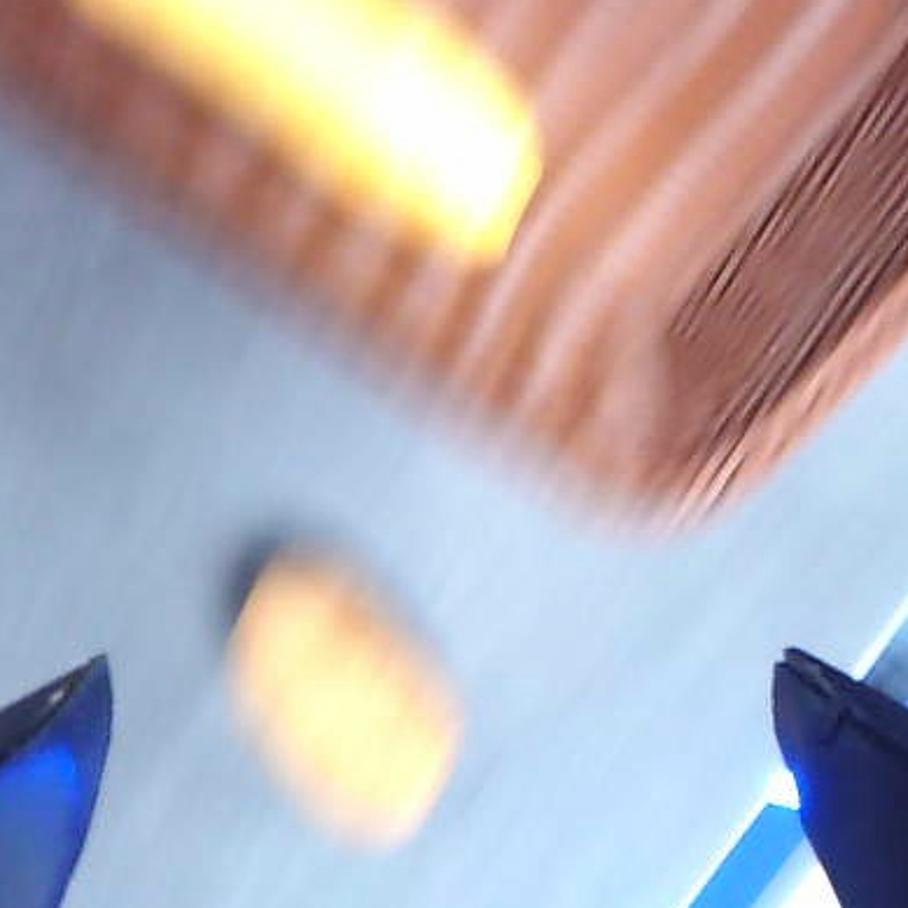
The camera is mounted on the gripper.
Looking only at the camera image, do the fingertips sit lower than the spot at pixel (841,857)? No.
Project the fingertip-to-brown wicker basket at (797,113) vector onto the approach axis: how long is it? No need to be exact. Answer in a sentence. Along where the gripper points, the separation between its tips and the brown wicker basket at (797,113) is 11 inches.
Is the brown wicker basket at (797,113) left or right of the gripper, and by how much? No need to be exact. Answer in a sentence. Laterally, the brown wicker basket at (797,113) lies away from the gripper tips by 5 inches right.
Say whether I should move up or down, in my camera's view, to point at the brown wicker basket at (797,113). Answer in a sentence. Seen from the hand camera, aiming at the brown wicker basket at (797,113) calls for a shift up.
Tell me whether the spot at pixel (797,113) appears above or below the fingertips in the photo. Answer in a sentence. The spot at pixel (797,113) appears above the fingertips in the photo.
